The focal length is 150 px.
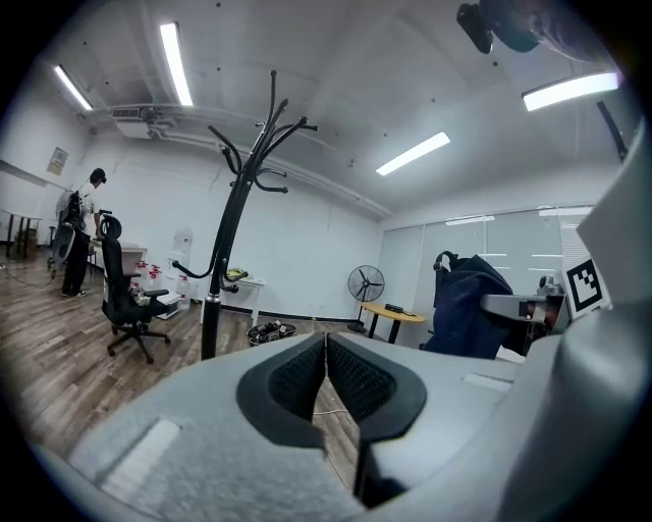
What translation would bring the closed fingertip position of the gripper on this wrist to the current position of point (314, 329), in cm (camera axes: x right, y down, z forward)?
(-20.7, 127.5, 260.2)

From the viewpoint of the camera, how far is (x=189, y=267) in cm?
231.0

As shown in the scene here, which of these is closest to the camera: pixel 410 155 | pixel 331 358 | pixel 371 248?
pixel 331 358

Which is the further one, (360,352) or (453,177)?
(453,177)

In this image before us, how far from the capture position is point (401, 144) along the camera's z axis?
8.092 ft

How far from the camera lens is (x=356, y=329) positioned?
3.108 m

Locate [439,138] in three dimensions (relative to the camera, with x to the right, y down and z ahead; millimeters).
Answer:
(1410, -1486, 1331)

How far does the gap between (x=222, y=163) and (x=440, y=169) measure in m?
4.317

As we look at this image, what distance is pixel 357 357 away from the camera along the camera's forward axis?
0.246ft

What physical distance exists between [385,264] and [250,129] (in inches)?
164.28

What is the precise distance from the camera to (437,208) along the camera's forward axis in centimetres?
251.2

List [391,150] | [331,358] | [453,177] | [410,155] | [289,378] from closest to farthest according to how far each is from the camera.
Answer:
[289,378] → [331,358] → [410,155] → [453,177] → [391,150]

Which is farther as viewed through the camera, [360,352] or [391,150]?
[391,150]

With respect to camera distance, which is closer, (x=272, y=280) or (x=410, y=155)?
(x=410, y=155)

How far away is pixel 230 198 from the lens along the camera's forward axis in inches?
16.66

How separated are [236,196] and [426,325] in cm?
287.9

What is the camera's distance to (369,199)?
323.1 cm

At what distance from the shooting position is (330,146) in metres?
2.209

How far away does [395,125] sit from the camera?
214.6 centimetres

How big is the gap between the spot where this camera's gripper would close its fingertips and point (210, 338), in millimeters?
506

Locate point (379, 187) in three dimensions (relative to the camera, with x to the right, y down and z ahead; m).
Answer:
(1.355, -1.786, 3.503)

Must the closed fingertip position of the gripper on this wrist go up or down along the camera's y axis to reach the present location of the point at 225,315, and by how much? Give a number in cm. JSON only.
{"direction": "down", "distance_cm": 95.4}

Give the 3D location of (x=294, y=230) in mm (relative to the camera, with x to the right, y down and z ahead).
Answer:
(-619, -575, 3105)

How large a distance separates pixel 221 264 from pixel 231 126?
3648mm

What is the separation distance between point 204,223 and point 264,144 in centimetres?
286.8

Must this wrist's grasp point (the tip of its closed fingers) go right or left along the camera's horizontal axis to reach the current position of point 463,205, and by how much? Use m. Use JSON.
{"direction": "right", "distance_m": 2.368}

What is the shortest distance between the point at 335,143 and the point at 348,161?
1037mm
